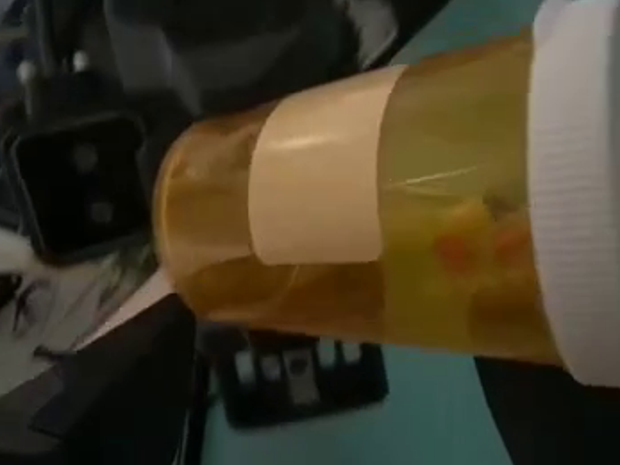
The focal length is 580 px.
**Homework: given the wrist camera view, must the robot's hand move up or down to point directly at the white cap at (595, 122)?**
Up

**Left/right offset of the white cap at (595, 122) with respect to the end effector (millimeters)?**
23 mm to the right

